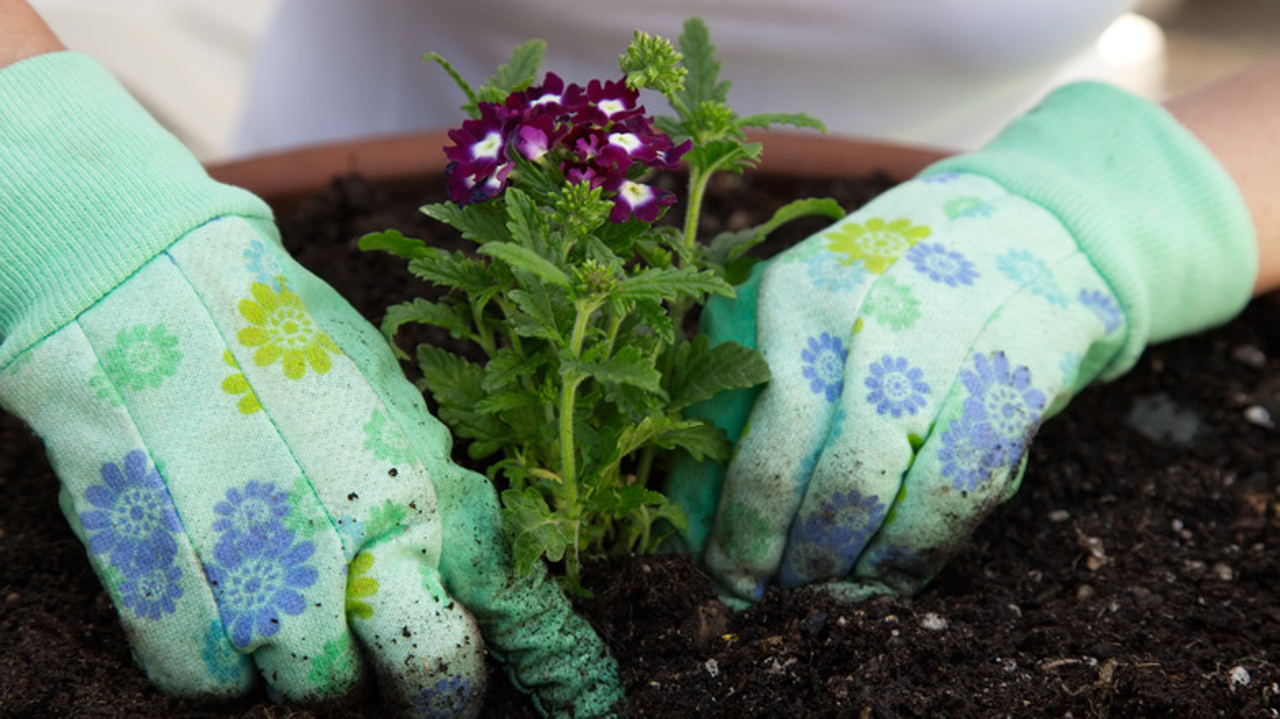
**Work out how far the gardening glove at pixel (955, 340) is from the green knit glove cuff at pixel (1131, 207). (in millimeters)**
93 millimeters

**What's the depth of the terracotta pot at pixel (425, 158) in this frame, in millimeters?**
688 millimeters

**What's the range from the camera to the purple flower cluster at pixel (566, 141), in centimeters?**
47.5 centimeters

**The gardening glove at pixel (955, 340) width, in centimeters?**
8.9 centimeters

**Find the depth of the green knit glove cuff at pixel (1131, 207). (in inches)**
22.9 inches

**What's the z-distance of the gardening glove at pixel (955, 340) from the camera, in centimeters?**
53.4 centimeters

